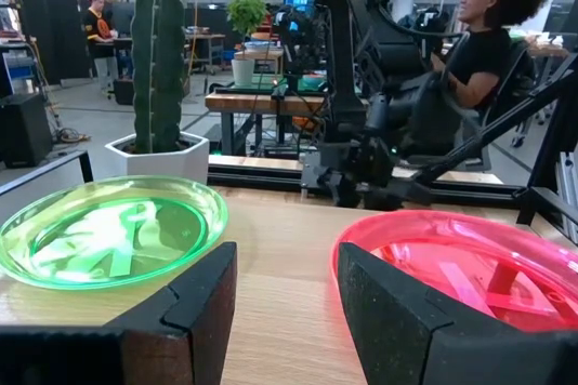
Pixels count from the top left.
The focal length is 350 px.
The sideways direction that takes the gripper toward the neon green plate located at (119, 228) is left.
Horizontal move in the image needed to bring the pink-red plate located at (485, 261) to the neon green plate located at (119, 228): left.
